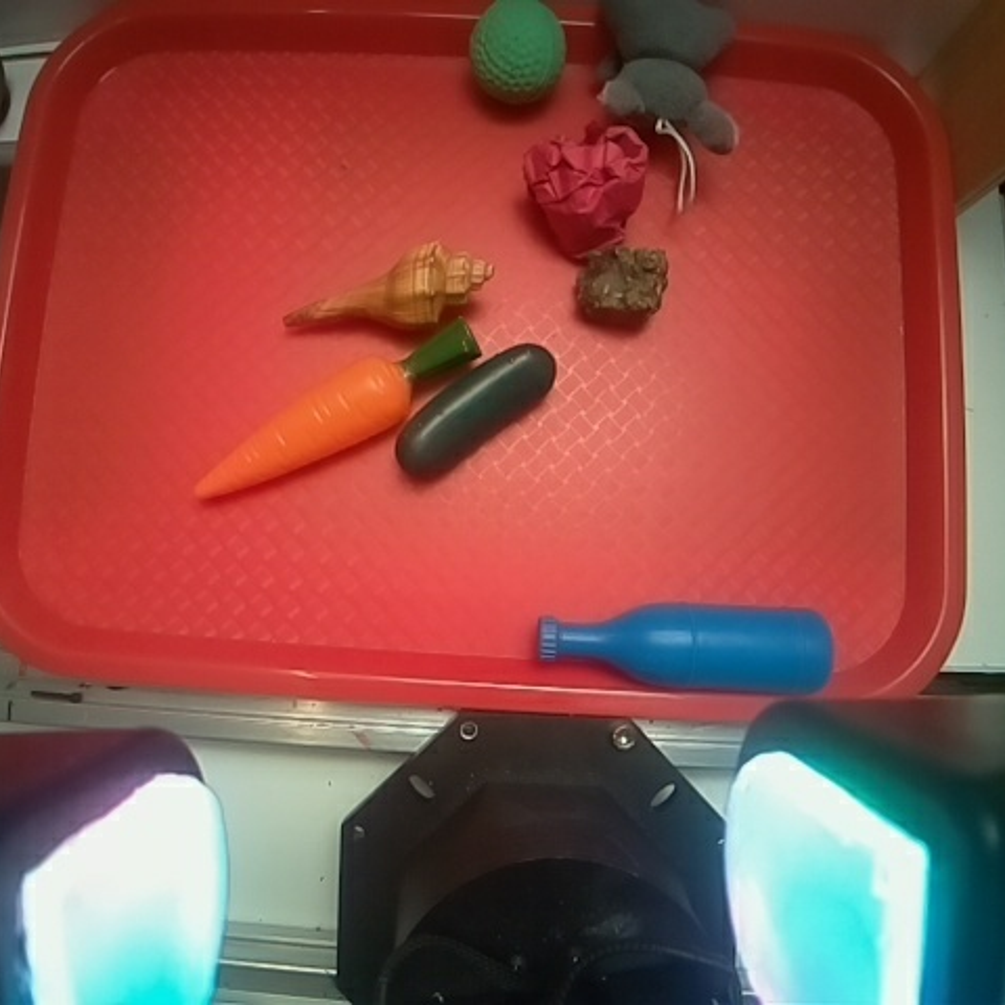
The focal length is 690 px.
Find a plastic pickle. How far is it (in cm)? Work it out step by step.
Pixel: (478, 411)
Edges: (400, 463), (550, 353)
Span in pixels = sqrt((550 - 400)**2 + (463 - 353)**2) = 186 px
Physical span ~ 7.3 cm
Distance = focal length * physical span / span in pixels = 690 * 7.3 / 186 = 27.1 cm
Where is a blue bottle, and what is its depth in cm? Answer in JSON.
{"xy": [698, 648], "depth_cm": 25.5}
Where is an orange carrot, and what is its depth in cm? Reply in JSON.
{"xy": [323, 426], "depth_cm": 26.6}
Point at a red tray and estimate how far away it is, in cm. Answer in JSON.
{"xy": [907, 377], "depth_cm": 28.6}
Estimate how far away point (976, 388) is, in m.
0.292
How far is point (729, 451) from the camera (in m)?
0.285
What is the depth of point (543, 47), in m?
0.276
